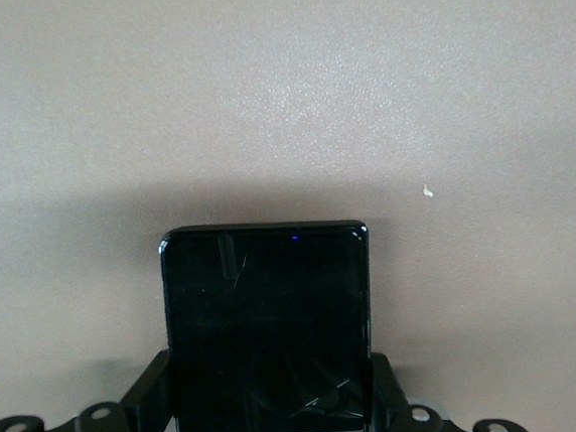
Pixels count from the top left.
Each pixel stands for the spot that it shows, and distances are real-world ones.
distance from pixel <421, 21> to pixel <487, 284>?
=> 9.6 cm.
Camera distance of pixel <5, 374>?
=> 14.8 cm.
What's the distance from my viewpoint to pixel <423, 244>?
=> 13.9 cm.
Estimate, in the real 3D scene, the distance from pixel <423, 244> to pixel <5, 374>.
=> 16.3 cm.
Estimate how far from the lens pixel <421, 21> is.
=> 13.0 cm.
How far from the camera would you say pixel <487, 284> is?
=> 14.1 cm.
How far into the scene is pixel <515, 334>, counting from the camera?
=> 14.3 cm.
